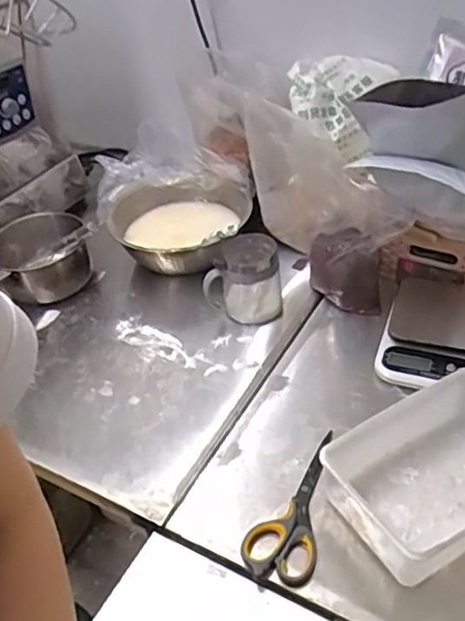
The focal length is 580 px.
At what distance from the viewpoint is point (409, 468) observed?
2.137 feet

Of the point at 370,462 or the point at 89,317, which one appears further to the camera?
the point at 89,317

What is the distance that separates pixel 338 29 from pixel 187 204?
415 mm

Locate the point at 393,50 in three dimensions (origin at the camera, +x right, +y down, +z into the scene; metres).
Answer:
(0.272, -0.439, 1.004)

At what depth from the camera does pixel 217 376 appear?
2.580ft

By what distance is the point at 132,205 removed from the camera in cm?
102.2

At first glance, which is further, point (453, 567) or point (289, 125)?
point (289, 125)

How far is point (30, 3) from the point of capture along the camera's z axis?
3.138 feet

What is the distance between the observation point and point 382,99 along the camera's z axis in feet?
2.334

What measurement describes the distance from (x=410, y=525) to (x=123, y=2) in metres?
1.000

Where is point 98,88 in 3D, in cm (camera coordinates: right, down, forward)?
(-27.7, -45.4, 121.7)

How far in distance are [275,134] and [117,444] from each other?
0.510 metres

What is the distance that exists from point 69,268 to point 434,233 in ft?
1.798

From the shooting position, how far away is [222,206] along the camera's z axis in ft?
3.420

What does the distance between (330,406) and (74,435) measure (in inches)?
12.85

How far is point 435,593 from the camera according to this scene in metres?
0.543

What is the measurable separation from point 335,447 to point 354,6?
738 mm

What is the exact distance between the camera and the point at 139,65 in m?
1.143

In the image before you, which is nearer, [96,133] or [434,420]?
[434,420]

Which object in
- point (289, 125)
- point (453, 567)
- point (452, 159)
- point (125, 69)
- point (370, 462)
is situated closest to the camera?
point (453, 567)

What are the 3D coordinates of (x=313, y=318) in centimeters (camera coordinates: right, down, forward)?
(12.2, 1.3, 87.1)

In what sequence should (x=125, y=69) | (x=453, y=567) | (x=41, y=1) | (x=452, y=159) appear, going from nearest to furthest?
1. (x=453, y=567)
2. (x=452, y=159)
3. (x=41, y=1)
4. (x=125, y=69)

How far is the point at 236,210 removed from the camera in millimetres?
1031
